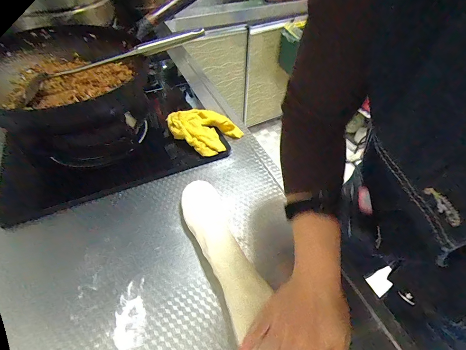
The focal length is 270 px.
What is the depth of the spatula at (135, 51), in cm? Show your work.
Opposite edges: (20, 101), (203, 29)
Real span ~ 36.3 cm
Span in pixels = sqrt((203 - 20)**2 + (101 - 29)**2) = 197 px
Depth = focal length * real span / span in pixels = 270 * 36.3 / 197 = 49.8 cm
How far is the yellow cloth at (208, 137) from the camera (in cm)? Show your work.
Opposite edges: (169, 114), (226, 151)
Real span ~ 15.0 cm
Span in pixels = sqrt((226 - 169)**2 + (151 - 114)**2) = 68 px
Depth = focal length * real span / span in pixels = 270 * 15.0 / 68 = 59.6 cm
